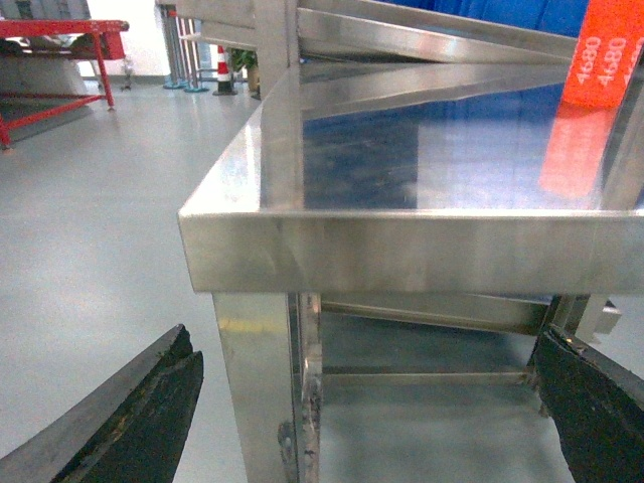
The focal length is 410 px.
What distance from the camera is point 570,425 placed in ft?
0.290

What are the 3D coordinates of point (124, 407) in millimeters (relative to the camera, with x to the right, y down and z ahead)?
(-36, 28, 71)

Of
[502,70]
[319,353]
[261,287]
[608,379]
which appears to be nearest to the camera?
[608,379]

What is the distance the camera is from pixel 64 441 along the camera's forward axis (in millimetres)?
63

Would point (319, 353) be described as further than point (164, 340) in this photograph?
Yes

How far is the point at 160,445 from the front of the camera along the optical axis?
0.081 metres

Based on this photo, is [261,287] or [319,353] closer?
[261,287]

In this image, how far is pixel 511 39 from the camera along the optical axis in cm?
67.8

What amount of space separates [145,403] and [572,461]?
9.2 centimetres

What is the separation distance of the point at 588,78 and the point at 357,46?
0.396 metres

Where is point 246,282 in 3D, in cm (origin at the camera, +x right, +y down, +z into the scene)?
(-3.8, 1.4, 18.4)

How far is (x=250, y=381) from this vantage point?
0.736 feet

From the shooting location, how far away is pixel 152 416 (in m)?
0.078

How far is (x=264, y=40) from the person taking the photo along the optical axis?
2.067 ft

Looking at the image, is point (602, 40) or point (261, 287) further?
point (602, 40)

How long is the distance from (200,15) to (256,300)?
64.0 cm

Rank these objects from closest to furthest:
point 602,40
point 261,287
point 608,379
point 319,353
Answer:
point 608,379, point 261,287, point 602,40, point 319,353

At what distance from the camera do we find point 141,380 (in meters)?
0.076

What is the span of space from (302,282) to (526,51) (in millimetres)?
677

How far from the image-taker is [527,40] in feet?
2.226

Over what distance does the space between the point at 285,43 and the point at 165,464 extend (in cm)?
66.3

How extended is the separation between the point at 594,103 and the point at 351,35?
0.408 metres

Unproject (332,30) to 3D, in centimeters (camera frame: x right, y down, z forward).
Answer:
(0.6, -34.7, 63.7)
